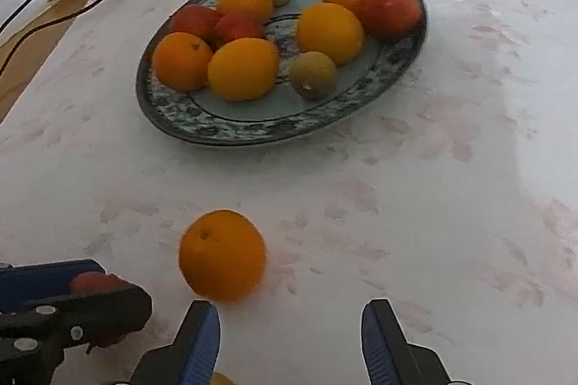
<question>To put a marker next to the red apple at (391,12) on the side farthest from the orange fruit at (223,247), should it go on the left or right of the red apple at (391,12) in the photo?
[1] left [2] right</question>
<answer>2</answer>
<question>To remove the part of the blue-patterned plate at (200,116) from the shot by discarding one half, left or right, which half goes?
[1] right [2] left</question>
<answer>2</answer>
